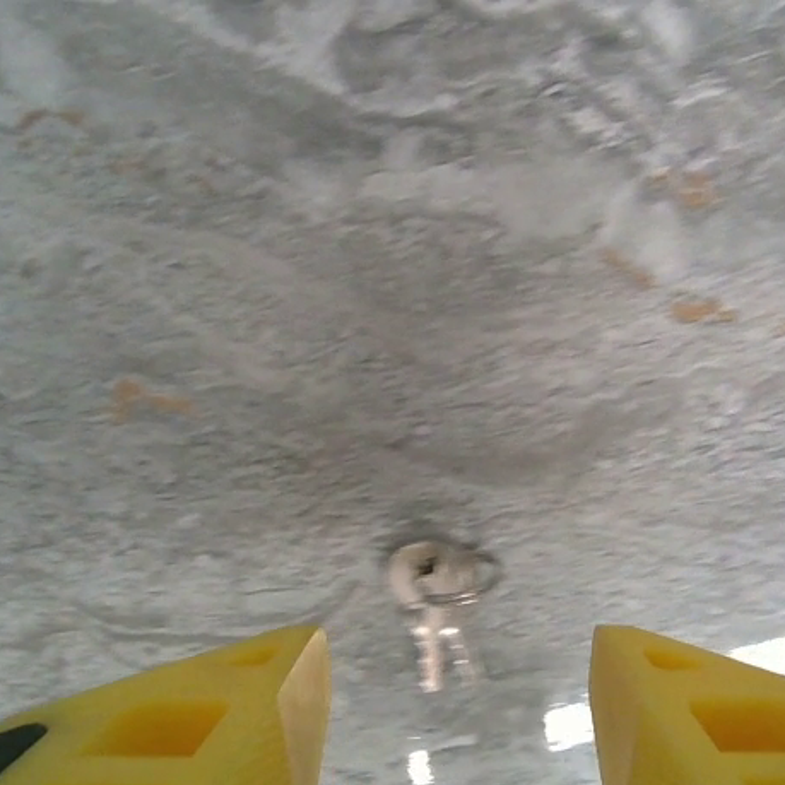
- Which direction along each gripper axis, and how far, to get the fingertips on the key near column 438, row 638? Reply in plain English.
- You'd move 0.2 centimeters to the left, 2.2 centimeters down and 2.6 centimeters forward.
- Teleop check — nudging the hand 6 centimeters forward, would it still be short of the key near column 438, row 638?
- No
